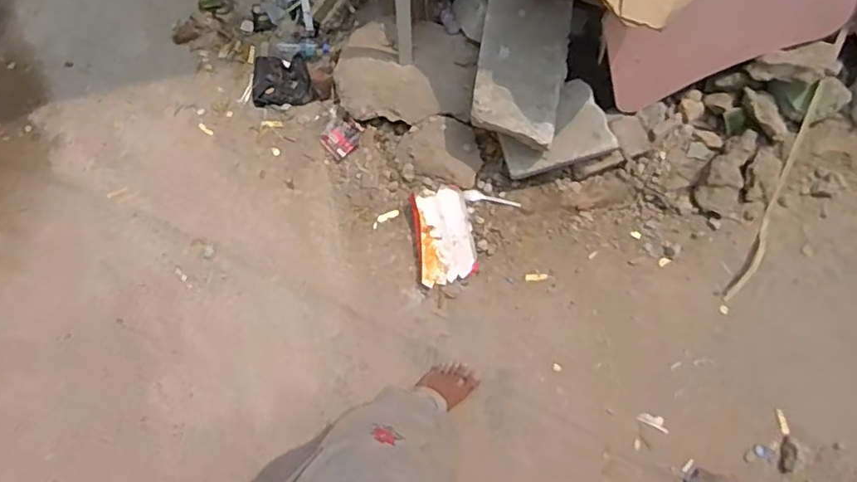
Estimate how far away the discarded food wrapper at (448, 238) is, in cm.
155.1
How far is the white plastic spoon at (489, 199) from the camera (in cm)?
157.2
